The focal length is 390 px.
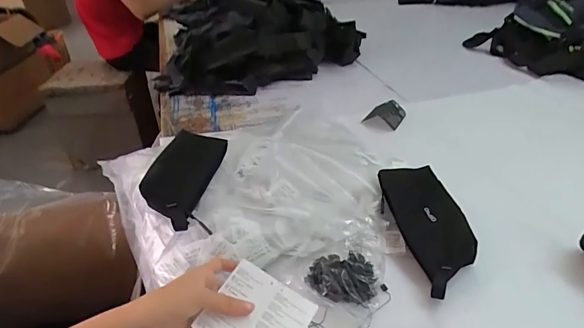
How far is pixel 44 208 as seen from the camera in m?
0.930

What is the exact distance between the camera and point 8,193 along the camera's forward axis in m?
0.904

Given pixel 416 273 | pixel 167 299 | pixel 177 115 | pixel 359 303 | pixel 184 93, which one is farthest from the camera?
pixel 184 93

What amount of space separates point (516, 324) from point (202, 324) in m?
0.375

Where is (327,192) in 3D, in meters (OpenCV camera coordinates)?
(0.055, 0.045, 0.613)

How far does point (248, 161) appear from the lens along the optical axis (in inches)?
28.03

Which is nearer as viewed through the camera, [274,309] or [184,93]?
[274,309]

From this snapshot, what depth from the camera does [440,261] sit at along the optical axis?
542 mm

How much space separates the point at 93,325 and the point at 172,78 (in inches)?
32.54

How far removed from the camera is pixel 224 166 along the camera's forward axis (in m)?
0.654

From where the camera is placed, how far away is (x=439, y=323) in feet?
1.599

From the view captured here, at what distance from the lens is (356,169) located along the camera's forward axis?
66.4cm

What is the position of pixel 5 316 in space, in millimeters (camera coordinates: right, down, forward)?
(-722, 383, 985)

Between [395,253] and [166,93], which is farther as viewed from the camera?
[166,93]

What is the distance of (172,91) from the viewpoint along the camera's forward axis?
1068 mm

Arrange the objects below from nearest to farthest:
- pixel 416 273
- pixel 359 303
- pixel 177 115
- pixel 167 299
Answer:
pixel 167 299
pixel 359 303
pixel 416 273
pixel 177 115

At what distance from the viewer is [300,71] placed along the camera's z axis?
1170 mm

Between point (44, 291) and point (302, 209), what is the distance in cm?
78.6

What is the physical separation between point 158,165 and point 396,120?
0.595m

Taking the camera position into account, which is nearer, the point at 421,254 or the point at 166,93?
the point at 421,254

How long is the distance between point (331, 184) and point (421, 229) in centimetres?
15.2

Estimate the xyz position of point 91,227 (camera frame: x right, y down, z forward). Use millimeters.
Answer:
(-479, 151, 933)

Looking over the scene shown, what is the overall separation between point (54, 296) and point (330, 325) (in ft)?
2.661
